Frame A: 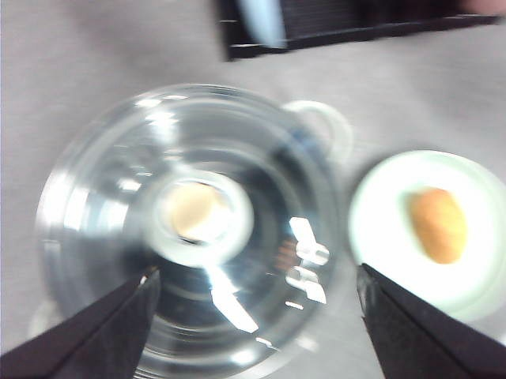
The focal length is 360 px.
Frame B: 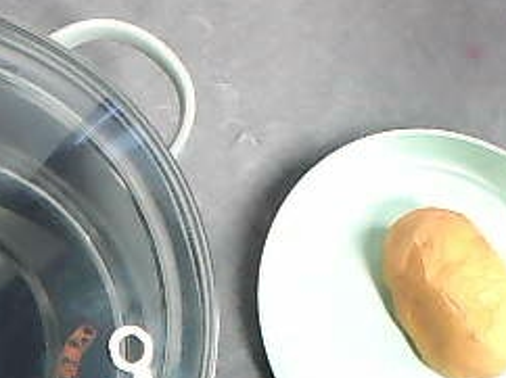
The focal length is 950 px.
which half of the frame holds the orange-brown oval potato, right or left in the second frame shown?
right
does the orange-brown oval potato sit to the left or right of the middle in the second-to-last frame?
right
